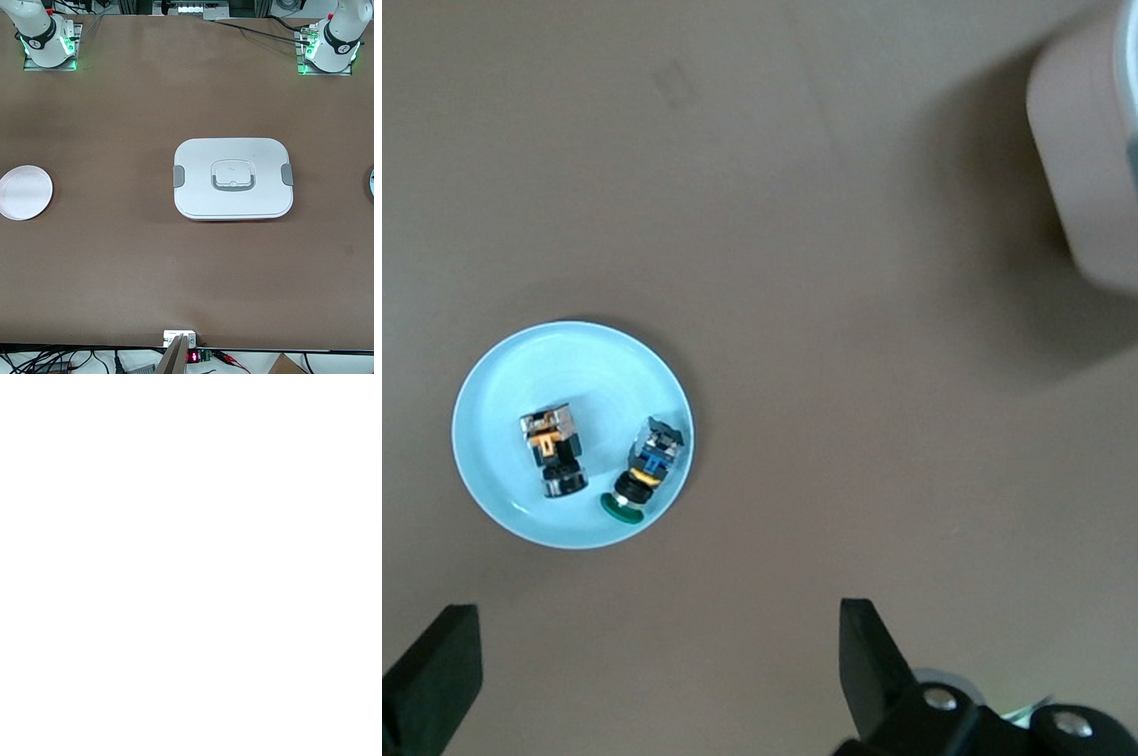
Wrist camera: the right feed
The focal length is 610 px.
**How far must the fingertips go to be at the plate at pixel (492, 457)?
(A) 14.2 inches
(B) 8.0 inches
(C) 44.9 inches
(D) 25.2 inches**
A

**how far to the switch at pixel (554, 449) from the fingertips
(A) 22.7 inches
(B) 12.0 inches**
B

